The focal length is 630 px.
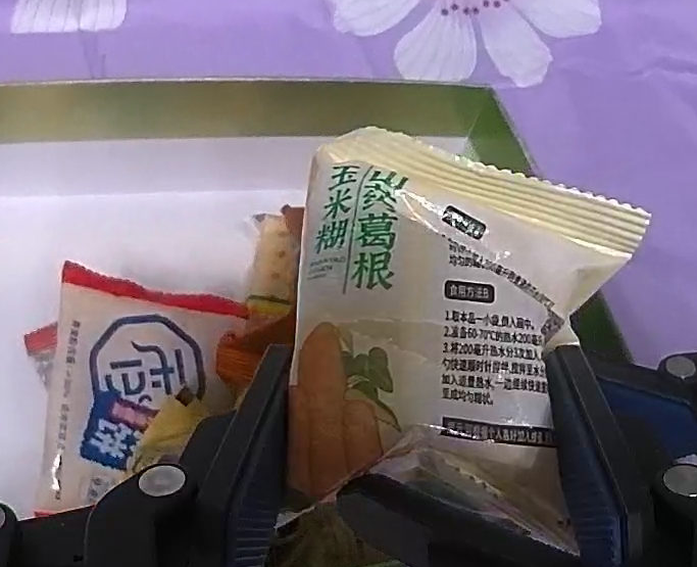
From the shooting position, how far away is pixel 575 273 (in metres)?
0.12

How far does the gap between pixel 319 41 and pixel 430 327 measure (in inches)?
13.94

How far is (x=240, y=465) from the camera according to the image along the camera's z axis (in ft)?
0.28

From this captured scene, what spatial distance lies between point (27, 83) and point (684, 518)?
0.873 ft

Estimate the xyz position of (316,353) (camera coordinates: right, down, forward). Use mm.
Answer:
(-5, 12, 105)

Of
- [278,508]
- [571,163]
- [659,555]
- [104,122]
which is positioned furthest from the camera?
[571,163]

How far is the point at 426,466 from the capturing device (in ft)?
0.32

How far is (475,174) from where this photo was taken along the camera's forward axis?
0.12 meters

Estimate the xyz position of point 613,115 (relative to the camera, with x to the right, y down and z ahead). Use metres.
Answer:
(0.186, -0.116, 0.403)

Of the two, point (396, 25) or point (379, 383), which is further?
point (396, 25)

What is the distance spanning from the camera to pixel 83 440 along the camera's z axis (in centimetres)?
19.6

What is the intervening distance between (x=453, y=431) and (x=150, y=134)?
21.8 centimetres

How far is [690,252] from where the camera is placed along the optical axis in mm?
338

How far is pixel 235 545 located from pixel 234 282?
210 mm

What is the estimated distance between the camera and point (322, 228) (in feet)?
0.38

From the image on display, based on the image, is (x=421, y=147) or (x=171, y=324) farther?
(x=171, y=324)

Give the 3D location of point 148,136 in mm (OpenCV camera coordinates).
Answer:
(-91, -63, 268)

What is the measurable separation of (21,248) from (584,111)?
0.36 metres

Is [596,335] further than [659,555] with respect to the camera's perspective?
Yes

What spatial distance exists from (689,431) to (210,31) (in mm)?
395

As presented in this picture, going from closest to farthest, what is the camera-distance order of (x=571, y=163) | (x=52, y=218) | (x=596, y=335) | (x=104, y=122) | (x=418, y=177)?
(x=418, y=177) → (x=596, y=335) → (x=104, y=122) → (x=52, y=218) → (x=571, y=163)

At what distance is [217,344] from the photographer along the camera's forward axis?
0.22 m

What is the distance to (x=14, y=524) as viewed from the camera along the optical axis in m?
0.07
